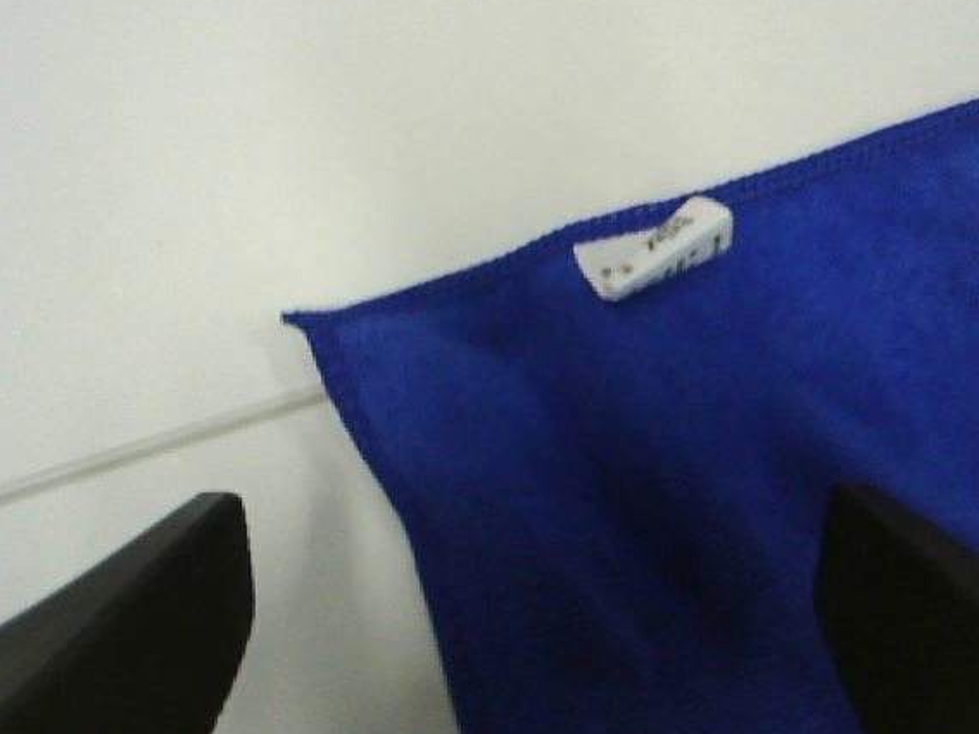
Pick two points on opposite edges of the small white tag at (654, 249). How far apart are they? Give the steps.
Real size ≈ 3.3 cm
Opposite edges: (585, 278), (732, 217)
Size in the image = √((732 − 585)² + (278 − 217)²) = 159 px
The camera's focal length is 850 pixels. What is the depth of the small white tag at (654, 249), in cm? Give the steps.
Depth = focal length × real size / size in the image = 850 × 3.3 / 159 = 17.6 cm
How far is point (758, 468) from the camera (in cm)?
16.4
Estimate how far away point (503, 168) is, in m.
0.198
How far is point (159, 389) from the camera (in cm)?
17.9
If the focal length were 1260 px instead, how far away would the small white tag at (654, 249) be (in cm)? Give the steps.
Depth = focal length × real size / size in the image = 1260 × 3.3 / 159 = 26.2 cm
